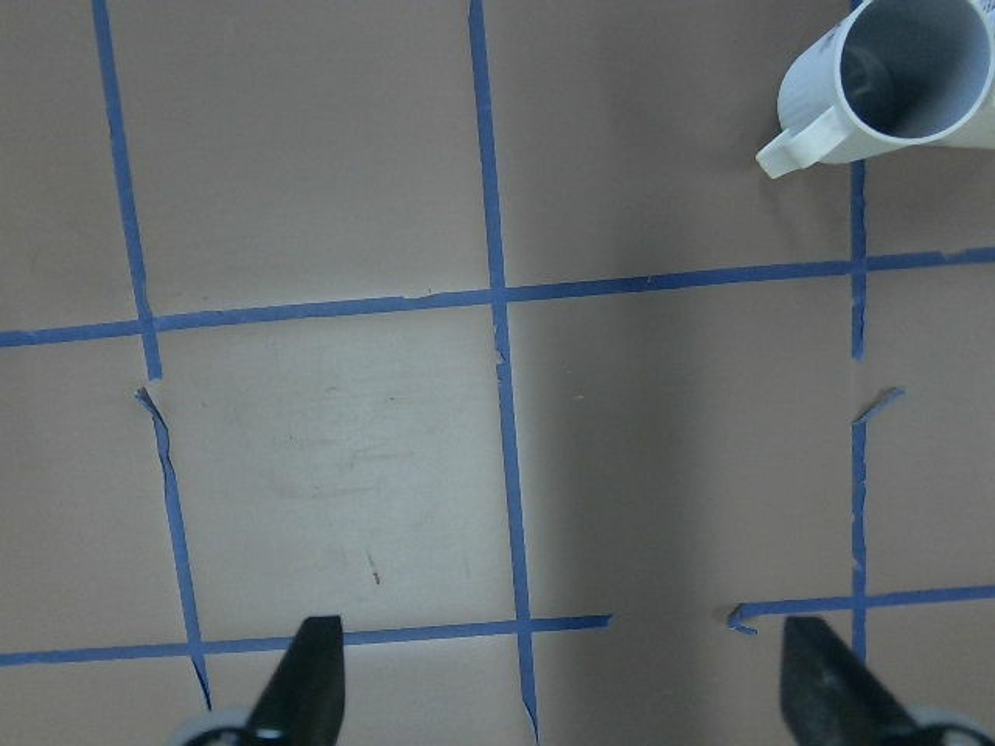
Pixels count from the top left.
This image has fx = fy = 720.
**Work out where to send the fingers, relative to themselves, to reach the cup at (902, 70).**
Right 23.3 centimeters; up 21.3 centimeters; forward 31.2 centimeters.

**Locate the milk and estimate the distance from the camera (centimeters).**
I can't spot any milk.

